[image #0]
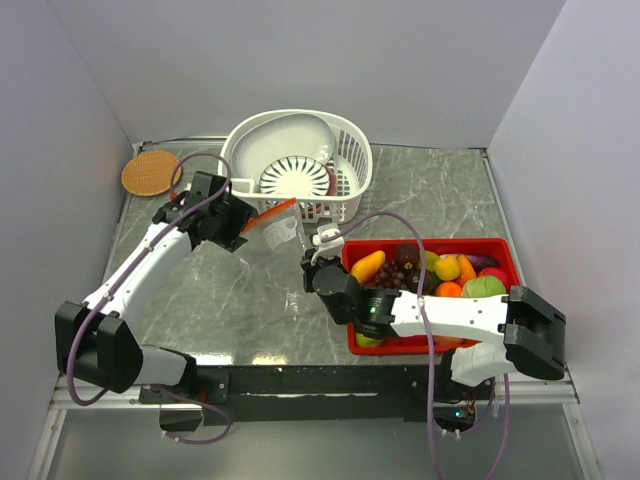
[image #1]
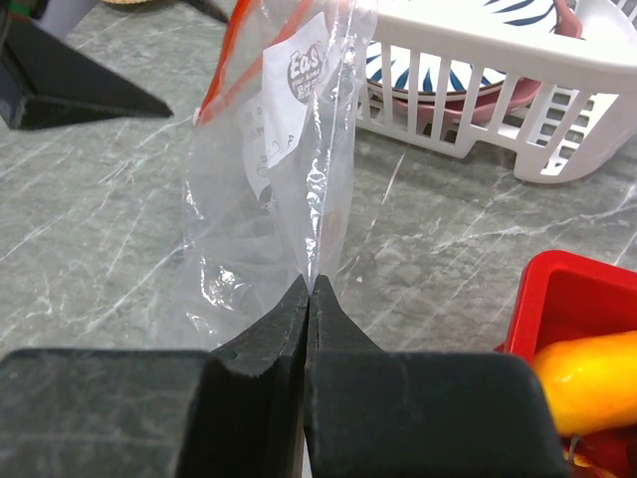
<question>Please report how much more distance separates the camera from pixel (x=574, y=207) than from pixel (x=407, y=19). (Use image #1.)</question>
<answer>10.6 cm</answer>
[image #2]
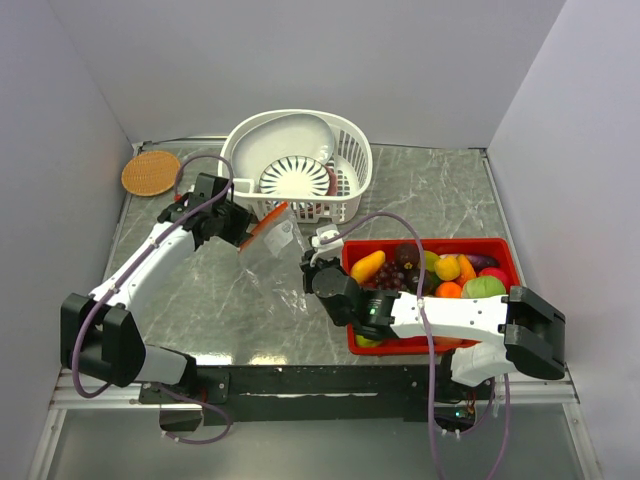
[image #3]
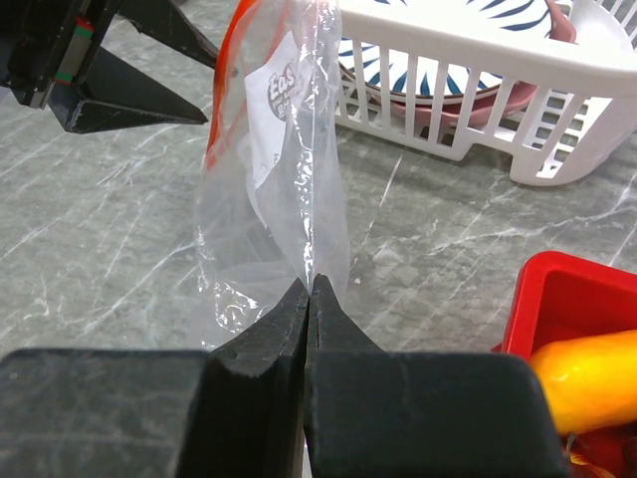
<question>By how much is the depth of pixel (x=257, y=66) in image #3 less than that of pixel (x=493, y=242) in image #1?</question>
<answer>17.5 cm</answer>
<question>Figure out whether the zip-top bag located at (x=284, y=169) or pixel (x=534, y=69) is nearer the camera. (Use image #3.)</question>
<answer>The zip-top bag located at (x=284, y=169)</answer>
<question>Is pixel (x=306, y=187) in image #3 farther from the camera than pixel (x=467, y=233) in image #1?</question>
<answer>No</answer>
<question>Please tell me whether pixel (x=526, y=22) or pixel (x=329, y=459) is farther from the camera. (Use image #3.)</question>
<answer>Pixel (x=526, y=22)</answer>
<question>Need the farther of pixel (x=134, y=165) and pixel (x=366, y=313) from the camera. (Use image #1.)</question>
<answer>Pixel (x=134, y=165)</answer>
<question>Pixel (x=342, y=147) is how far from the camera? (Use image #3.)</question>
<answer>40.4 cm</answer>
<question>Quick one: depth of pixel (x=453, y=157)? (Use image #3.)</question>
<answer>36.2 cm</answer>
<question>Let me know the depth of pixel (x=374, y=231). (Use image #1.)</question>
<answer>35.5 cm</answer>
